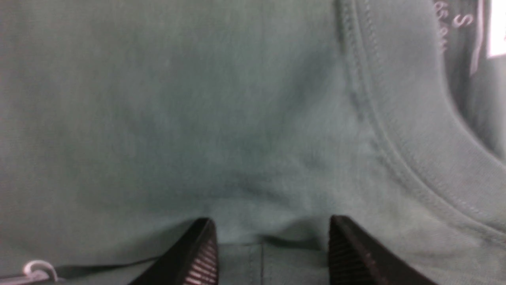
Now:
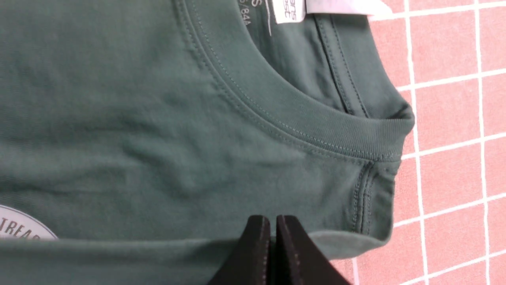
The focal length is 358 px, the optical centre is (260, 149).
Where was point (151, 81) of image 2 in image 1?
[289, 135]
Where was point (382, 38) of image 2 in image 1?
out of view
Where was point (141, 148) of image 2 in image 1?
[263, 223]
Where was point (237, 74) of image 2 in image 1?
[409, 128]
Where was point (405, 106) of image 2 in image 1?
out of view
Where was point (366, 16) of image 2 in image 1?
out of view
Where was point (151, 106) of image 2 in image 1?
[283, 168]
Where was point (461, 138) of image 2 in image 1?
out of view
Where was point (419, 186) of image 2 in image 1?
out of view
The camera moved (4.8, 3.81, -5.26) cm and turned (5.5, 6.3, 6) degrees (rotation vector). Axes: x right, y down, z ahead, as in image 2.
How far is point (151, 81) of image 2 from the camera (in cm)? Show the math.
In image 1: (289, 135)
Lens distortion: small
Corrected for the turn = (289, 135) rotated by (-5.5, -6.3, -6) degrees = (250, 168)
Disparity in x = 250 - 151 = 99 px
Pixels from centre = 250 - 260 = -10 px
Depth = (focal length · move right - pixels from centre · move ahead) / disparity = (358 · 4.8 - (-10) · (-5.26)) / 99 = (1718.4 - 52.6) / 99 = 1665.8 / 99 = 16.8 cm
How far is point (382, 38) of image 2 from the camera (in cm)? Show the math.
In image 1: out of view, so can't triangulate
Depth ≈ 20.5 cm
